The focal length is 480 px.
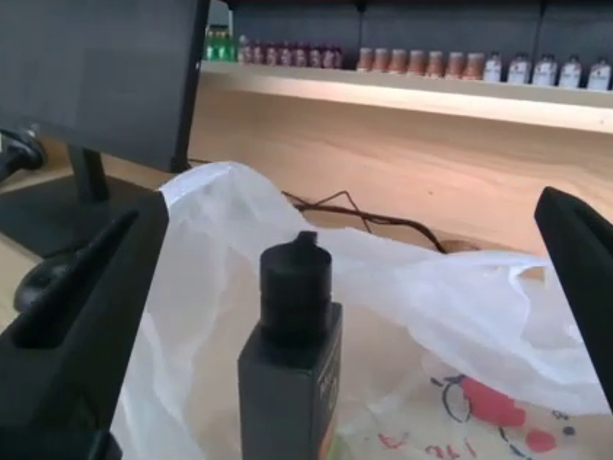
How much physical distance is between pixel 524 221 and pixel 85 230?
453mm

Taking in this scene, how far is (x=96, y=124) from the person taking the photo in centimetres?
46.8

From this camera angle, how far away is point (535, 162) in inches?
17.53

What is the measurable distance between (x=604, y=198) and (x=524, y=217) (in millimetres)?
74

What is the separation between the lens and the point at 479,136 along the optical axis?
467mm

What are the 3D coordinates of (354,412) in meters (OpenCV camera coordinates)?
(0.028, 0.108, 0.279)

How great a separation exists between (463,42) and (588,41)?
44.9 cm

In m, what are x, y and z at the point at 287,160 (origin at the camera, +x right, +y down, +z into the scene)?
(-0.025, -0.091, 0.623)

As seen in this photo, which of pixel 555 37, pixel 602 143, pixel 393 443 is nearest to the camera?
pixel 393 443

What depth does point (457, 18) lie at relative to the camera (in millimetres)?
1853

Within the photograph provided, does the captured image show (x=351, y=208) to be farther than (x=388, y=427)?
Yes

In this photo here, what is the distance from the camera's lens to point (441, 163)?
502 millimetres

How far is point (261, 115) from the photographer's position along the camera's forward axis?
2.035ft

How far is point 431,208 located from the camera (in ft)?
1.738

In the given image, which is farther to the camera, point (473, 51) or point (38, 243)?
point (473, 51)

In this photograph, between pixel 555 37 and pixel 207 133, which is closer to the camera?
pixel 207 133

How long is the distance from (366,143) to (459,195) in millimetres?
122

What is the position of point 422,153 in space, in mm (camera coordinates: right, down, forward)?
(126, -83, 510)

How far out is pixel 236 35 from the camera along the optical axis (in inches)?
86.88

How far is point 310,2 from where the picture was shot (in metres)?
2.032

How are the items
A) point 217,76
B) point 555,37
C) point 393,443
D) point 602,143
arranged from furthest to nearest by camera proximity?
point 555,37 → point 217,76 → point 602,143 → point 393,443

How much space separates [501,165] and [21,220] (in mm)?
511

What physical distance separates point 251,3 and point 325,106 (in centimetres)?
184.3
